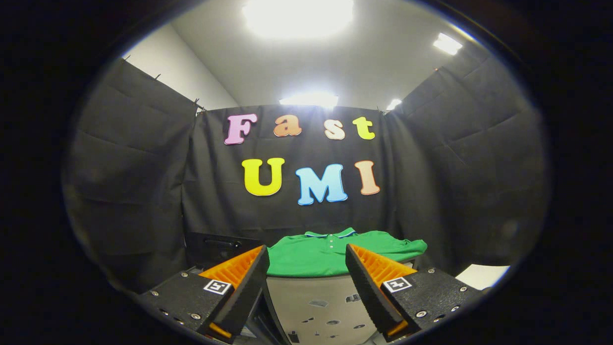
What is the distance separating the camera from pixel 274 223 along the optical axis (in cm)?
106.1

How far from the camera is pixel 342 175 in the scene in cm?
119.5

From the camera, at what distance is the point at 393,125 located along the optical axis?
1265mm

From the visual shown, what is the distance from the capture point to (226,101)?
2.056 m

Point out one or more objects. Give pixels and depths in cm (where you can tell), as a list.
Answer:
- green shirt (330, 253): 37.9 cm
- washing machine (320, 302)

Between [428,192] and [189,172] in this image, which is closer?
[428,192]

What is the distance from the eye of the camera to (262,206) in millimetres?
1098

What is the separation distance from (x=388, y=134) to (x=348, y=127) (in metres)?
0.381

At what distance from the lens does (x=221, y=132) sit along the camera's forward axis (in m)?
1.219

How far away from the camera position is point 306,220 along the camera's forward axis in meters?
1.089

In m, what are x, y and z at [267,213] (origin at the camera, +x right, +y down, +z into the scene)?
(-0.276, 0.330, 1.082)

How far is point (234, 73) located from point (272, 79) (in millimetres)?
605

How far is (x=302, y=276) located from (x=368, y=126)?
1440 millimetres

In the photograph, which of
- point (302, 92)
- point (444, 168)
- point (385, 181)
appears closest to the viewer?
point (444, 168)

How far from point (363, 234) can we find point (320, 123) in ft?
3.682

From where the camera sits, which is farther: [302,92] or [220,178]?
[302,92]

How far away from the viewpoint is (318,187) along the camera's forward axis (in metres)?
1.167

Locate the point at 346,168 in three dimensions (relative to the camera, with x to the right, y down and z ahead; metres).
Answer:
(0.302, -0.038, 1.215)
